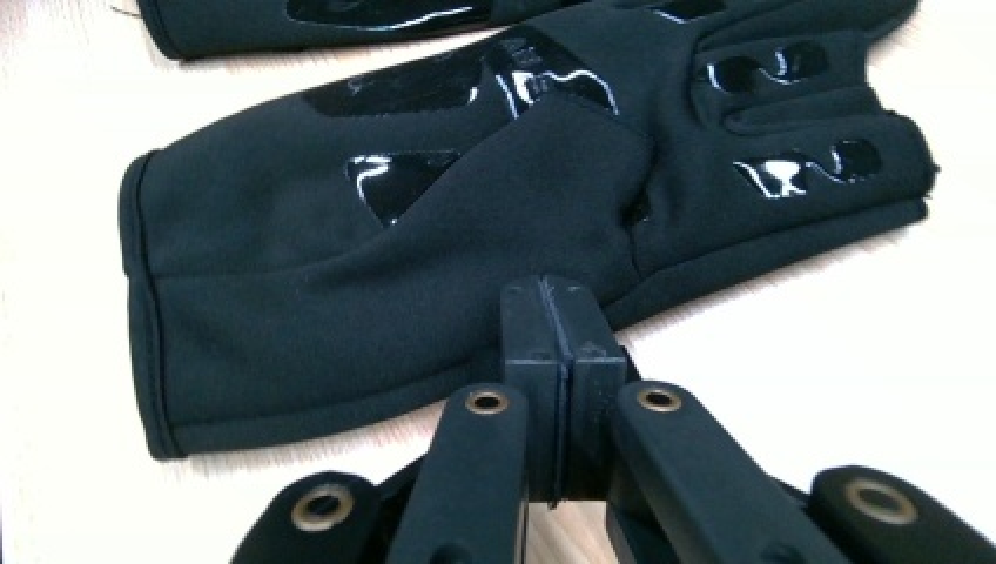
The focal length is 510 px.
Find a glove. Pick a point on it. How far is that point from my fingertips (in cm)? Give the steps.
Where the fingertips would meet: at (537, 311), depth ≈ 11.2 cm
Glove: at (642, 149), depth ≈ 14.8 cm
Forward = object depth - fingertip depth = 14.8 - 11.2 = 3.6 cm
Right of the fingertips ≈ 3.3 cm
Down from the fingertips ≈ -4.5 cm
Straight-line distance = √(forward² + right² + down²) = √(3.6² + 3.3² + (-4.5)²) = 6.6 cm
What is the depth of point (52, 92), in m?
0.184
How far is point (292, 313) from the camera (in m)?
0.113
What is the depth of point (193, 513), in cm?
11.2
